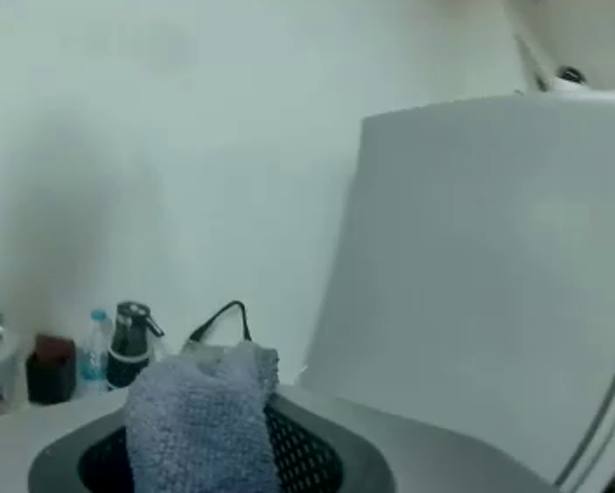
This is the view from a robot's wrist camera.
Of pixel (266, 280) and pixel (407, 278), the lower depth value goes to pixel (407, 278).
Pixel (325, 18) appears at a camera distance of fifty-eight centimetres.
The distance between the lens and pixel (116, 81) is thirty-seven centimetres.
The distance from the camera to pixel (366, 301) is forty-eight centimetres.
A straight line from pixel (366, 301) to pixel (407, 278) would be nine centimetres long.
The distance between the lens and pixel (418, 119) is forty-three centimetres.
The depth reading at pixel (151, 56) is thirty-nine centimetres.
